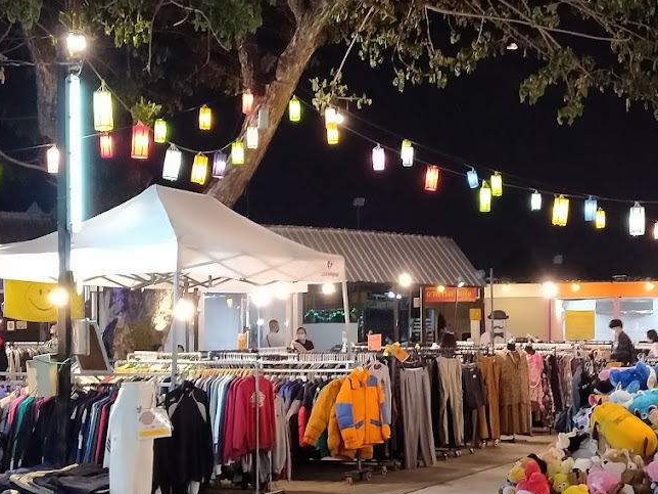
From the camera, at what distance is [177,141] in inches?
795

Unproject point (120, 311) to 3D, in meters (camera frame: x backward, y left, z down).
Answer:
(-16.21, 3.17, 0.98)

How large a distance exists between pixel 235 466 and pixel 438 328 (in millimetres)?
11119

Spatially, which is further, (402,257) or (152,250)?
(402,257)

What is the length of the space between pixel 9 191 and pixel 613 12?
1595 cm

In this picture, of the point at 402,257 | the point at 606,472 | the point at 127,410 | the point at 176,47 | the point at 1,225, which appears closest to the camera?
the point at 606,472

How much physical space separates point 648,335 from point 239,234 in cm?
776

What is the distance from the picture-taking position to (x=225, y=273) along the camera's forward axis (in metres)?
11.7

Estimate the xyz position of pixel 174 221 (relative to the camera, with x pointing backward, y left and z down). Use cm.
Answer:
(-1074, 156, -26)

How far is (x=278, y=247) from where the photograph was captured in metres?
12.1

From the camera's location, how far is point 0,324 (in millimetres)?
19662

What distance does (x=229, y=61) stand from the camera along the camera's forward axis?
17.3 metres

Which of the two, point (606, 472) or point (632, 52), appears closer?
point (606, 472)

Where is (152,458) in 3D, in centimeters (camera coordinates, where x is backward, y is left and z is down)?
(-873, 144, 174)

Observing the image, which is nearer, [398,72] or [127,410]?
[127,410]

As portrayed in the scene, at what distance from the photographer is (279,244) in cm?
1216

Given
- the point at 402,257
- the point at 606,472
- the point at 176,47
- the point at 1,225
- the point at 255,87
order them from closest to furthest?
the point at 606,472
the point at 255,87
the point at 176,47
the point at 1,225
the point at 402,257

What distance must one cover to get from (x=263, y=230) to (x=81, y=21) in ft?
11.5

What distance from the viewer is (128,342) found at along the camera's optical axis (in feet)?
51.3

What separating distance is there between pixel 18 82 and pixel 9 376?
32.9 feet

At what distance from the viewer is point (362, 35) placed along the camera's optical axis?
15.7m

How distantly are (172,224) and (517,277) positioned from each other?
23.5m

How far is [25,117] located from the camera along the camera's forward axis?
20.8 meters
